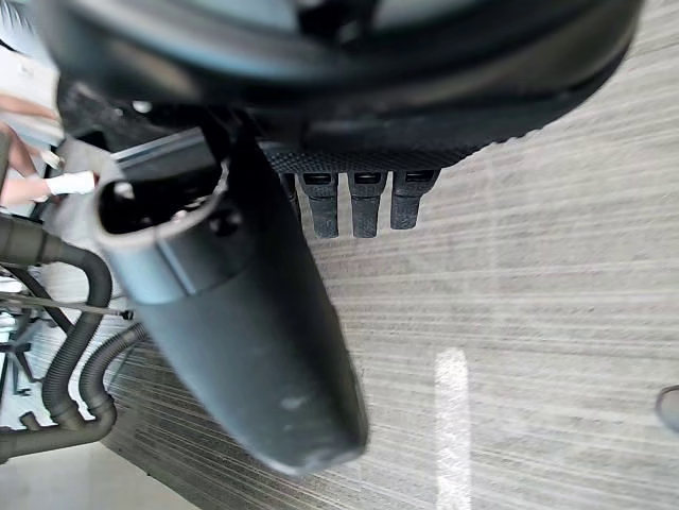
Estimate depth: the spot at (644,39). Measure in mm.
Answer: Looking through the camera, the spot at (644,39) is about 540 mm away.
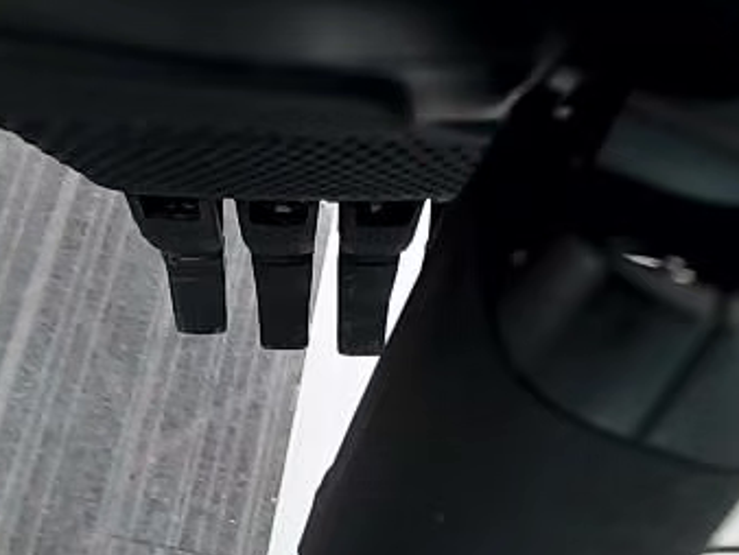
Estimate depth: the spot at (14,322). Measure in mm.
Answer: Looking through the camera, the spot at (14,322) is about 598 mm away.
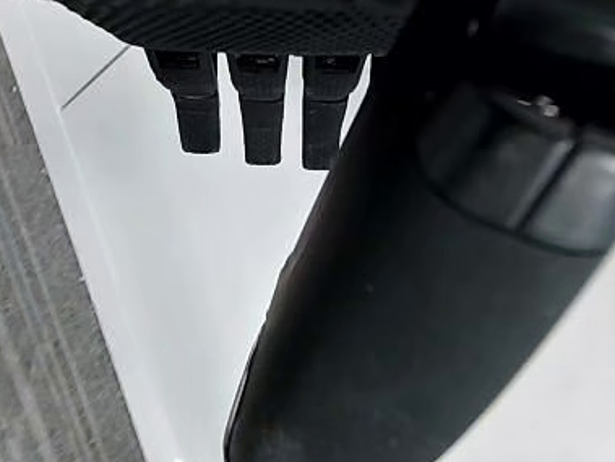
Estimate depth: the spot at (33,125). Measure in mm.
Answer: Looking through the camera, the spot at (33,125) is about 605 mm away.
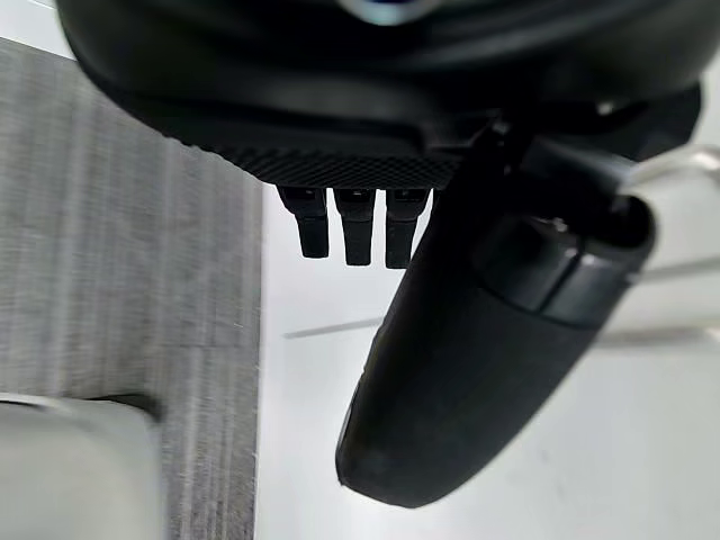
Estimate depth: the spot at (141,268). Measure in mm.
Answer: Looking through the camera, the spot at (141,268) is about 546 mm away.
